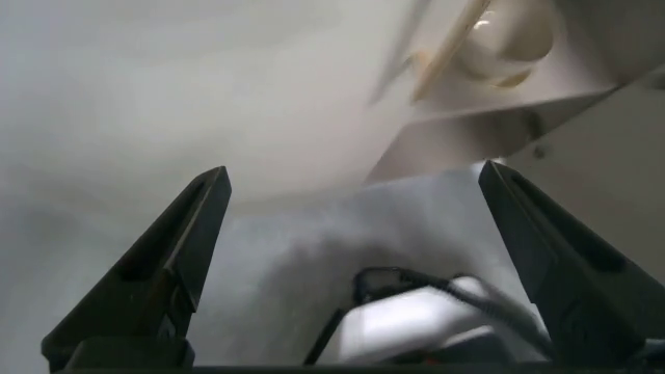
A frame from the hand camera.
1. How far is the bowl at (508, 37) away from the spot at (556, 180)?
About 31.1 cm.
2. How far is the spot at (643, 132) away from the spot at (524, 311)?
About 33.2 cm.
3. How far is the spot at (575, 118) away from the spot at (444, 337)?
About 44.1 cm.
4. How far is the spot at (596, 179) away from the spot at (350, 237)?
About 49.0 cm.
